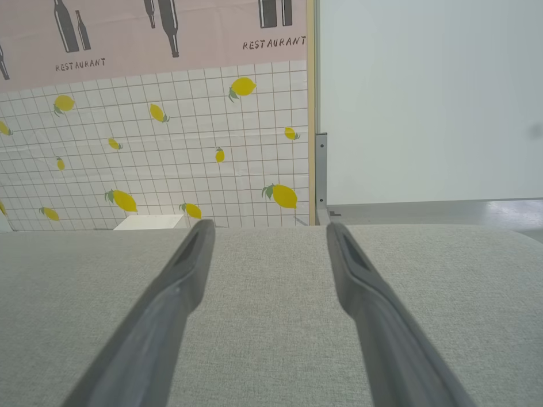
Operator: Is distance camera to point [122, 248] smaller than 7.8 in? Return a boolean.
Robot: false
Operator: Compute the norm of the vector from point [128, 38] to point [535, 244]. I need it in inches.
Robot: 40.0 in
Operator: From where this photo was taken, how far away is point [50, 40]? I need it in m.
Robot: 0.790 m
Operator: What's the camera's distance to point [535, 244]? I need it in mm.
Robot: 406 mm
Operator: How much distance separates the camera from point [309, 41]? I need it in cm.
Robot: 76.3 cm
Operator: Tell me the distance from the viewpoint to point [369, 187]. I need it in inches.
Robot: 43.0 in
